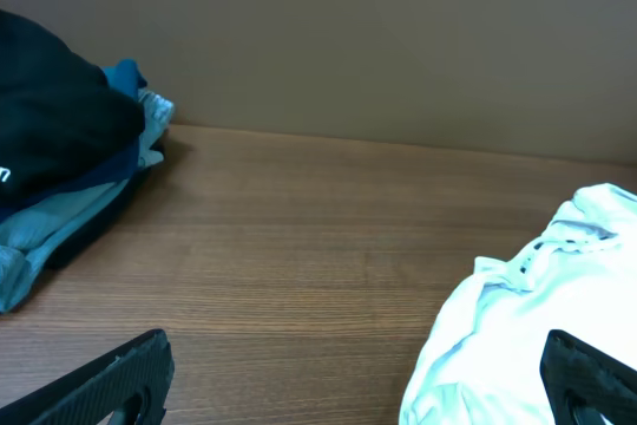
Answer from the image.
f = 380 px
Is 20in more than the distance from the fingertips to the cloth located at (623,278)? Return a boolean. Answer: true
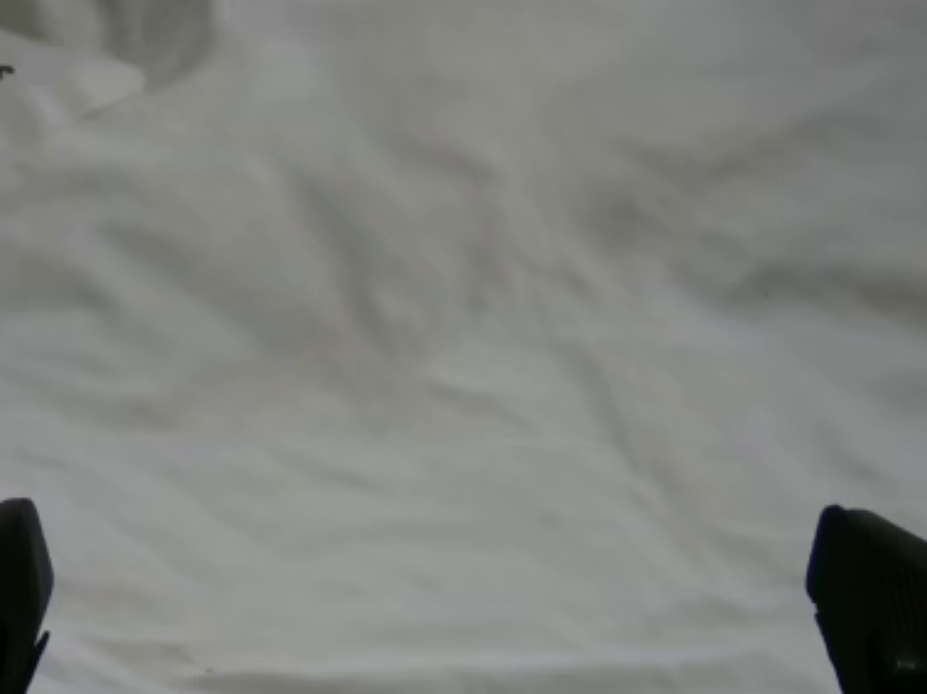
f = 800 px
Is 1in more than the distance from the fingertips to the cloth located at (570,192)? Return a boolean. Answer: false
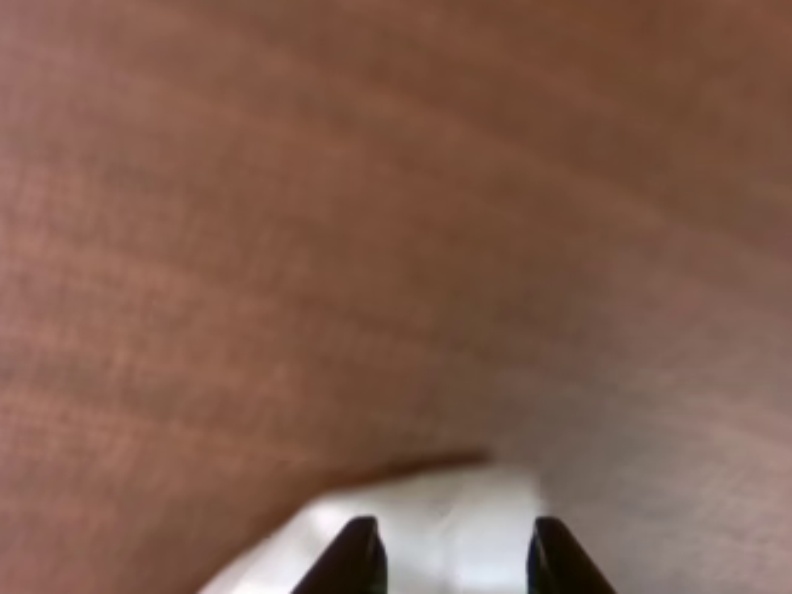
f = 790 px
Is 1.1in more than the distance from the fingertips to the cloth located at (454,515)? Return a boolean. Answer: false
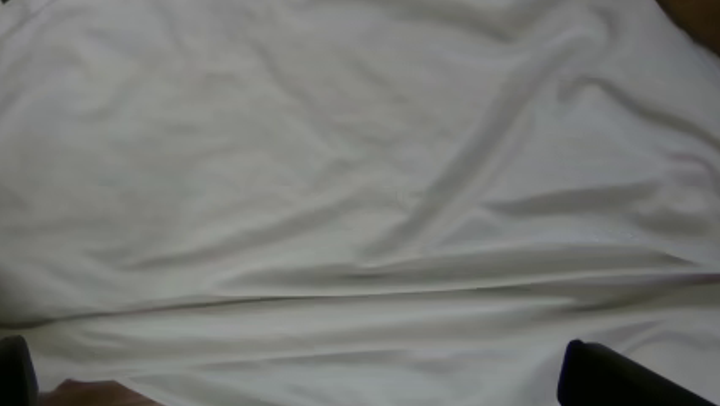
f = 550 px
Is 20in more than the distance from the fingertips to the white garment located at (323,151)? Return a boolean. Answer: true
